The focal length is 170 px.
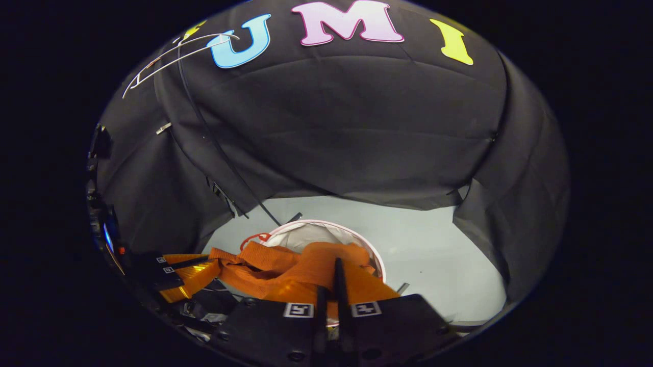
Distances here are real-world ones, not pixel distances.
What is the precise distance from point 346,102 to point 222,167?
32.93 inches

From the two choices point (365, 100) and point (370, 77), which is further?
point (365, 100)

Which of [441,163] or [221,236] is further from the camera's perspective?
[221,236]

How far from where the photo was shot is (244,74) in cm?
44.1

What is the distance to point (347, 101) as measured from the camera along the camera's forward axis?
0.528m

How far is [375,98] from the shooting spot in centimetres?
49.7

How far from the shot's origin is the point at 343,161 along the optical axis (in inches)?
31.59

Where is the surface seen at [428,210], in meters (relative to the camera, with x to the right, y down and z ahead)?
(0.747, 0.191, 1.037)

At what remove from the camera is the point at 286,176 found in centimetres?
96.7

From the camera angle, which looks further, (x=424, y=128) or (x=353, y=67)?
(x=424, y=128)

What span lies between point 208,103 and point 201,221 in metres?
1.020

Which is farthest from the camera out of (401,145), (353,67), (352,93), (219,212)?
(219,212)

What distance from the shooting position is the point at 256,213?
1.329 m

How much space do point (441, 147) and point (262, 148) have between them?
34.95 inches

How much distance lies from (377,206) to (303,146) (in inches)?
29.41

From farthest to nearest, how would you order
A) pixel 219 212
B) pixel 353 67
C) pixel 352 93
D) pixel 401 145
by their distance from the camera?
1. pixel 219 212
2. pixel 401 145
3. pixel 352 93
4. pixel 353 67

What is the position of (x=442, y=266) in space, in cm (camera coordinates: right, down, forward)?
(75.8, 59.7, 75.8)

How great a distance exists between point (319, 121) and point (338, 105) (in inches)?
4.64

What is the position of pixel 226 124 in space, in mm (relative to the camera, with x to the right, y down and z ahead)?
(-506, -361, 645)

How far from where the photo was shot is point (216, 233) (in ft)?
4.161

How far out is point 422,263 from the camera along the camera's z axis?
32.50 inches

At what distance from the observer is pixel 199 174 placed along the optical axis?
0.879m

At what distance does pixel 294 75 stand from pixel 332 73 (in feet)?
0.471
